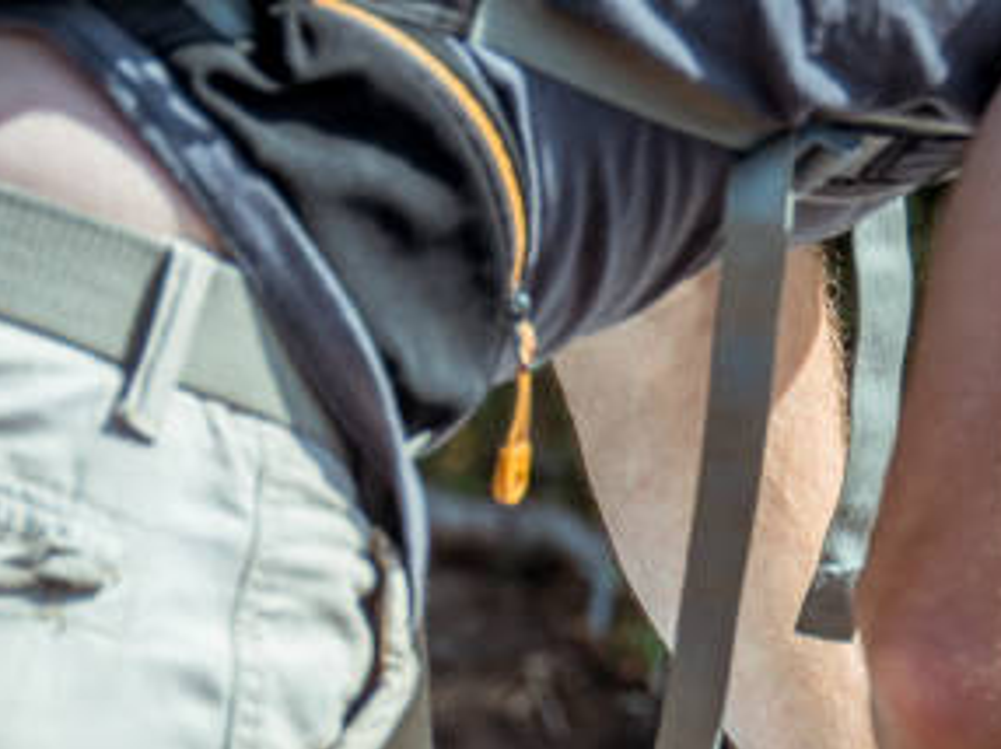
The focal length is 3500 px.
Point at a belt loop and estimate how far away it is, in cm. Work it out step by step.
Pixel: (166, 341)
Opposite edges: (134, 432), (194, 246)
Span in pixels = sqrt((194 - 134)**2 + (432 - 246)**2) = 195 px
Actual span ~ 5.8 cm
Distance = focal length * actual span / span in pixels = 3500 * 5.8 / 195 = 104.1 cm
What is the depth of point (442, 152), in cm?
107.3
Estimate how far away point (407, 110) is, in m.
1.068
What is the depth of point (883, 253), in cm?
148.3
